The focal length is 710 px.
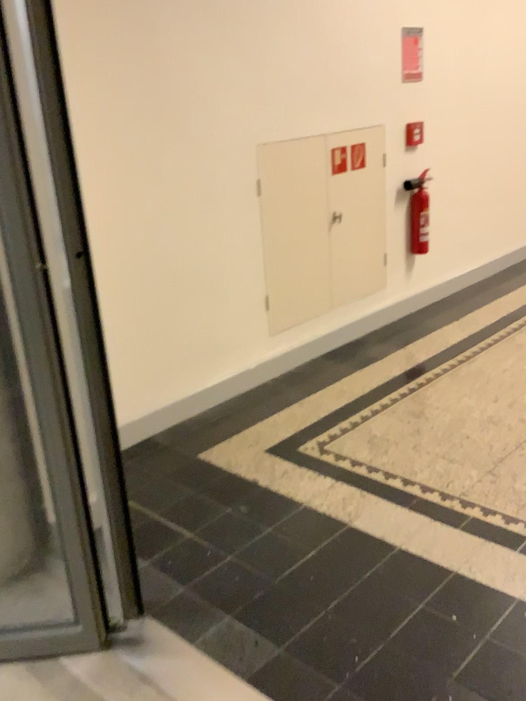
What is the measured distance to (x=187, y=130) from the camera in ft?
10.3

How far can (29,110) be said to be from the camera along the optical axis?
1.62 meters

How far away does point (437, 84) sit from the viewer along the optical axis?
15.0ft

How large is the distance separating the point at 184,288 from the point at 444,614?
6.07 ft

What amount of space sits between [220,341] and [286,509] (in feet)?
3.82

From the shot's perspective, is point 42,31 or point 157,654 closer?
point 157,654

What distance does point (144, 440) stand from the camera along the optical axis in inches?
126

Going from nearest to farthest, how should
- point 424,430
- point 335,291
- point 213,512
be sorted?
1. point 213,512
2. point 424,430
3. point 335,291

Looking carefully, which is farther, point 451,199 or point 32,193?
point 451,199

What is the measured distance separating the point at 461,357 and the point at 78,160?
89.9 inches

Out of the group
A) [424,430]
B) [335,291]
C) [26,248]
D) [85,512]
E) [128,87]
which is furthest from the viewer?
[335,291]

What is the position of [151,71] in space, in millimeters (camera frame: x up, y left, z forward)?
(1172, 468, 2934)

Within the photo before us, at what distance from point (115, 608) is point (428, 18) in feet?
12.8

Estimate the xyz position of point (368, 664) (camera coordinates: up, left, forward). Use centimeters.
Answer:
(-82, -28, 189)

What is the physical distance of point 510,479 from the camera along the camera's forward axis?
8.75 ft

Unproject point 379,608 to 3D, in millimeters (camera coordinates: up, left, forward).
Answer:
(-750, -336, 2089)

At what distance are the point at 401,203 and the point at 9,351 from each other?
3.30m

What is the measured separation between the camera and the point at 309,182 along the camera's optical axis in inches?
150

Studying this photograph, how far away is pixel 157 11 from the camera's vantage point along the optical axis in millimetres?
2895

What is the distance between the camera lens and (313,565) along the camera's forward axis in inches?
90.2

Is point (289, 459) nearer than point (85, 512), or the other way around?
point (85, 512)

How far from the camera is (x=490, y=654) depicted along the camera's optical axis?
1.90 metres

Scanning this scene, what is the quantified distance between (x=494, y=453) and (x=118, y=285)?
66.5 inches
